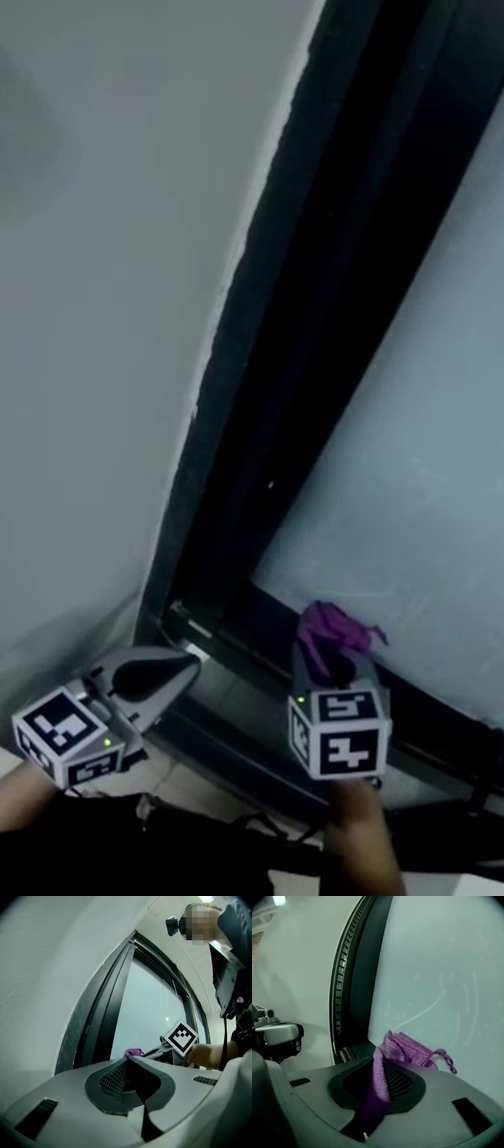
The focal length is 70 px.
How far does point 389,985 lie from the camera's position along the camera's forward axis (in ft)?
0.432

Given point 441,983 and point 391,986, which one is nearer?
point 441,983

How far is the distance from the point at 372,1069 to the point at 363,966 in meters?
0.192

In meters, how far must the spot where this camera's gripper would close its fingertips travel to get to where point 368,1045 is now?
0.076

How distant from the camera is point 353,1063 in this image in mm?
83

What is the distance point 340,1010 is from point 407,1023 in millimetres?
133

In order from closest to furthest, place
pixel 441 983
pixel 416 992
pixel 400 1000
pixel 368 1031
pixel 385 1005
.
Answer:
1. pixel 441 983
2. pixel 416 992
3. pixel 400 1000
4. pixel 385 1005
5. pixel 368 1031

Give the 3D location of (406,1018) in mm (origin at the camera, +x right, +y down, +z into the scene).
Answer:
(44, -5, 110)

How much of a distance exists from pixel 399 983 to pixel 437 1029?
9.1cm

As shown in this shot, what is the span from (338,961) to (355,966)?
0.035m

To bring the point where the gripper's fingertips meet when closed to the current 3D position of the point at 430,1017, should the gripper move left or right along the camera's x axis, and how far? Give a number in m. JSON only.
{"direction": "right", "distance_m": 0.067}

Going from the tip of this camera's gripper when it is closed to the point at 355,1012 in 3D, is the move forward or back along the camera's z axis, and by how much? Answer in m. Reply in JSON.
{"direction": "forward", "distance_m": 0.060}

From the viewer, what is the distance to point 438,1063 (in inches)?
3.16

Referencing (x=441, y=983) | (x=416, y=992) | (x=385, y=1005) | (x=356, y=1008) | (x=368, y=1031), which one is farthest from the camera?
(x=368, y=1031)

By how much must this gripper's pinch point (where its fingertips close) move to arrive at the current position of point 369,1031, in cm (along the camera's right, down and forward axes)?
(-2.1, -2.8, 9.2)

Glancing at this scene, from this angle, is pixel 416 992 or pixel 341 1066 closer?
pixel 341 1066

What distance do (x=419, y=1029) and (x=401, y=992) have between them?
0.064m

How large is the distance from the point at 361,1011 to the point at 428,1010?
137 mm

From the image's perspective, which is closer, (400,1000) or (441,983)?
(441,983)

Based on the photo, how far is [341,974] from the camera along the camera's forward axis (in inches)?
4.79

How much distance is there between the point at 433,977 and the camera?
0.071m

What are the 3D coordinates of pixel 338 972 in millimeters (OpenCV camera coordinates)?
(-75, -93, 118)

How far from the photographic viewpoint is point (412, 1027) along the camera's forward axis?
10.2 cm

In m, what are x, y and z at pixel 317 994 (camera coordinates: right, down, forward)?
(-0.196, -0.087, 0.195)

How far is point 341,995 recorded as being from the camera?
5.41 inches

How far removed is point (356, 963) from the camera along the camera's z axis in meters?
0.127

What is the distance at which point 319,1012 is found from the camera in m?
0.221
